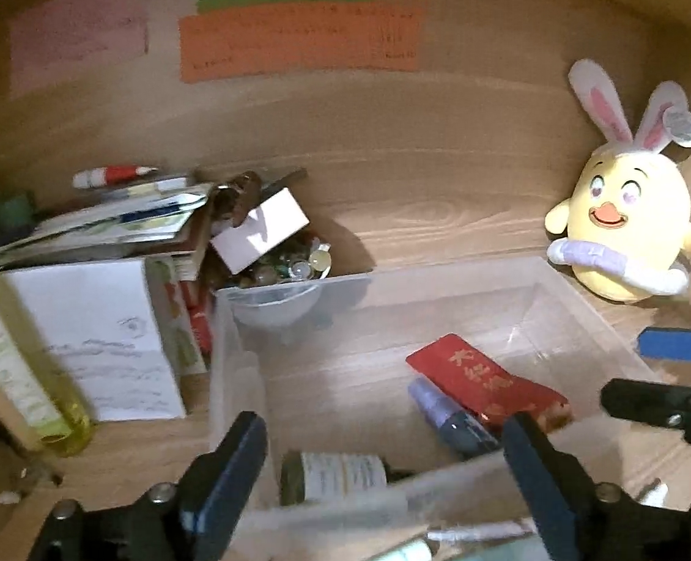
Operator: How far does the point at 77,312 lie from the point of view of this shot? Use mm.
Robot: 193
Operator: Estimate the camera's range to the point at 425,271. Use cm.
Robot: 27.1
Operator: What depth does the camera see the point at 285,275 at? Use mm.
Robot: 301
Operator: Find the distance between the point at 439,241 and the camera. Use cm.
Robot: 41.7
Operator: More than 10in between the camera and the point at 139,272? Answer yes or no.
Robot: no
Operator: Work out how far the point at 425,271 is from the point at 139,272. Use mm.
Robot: 193
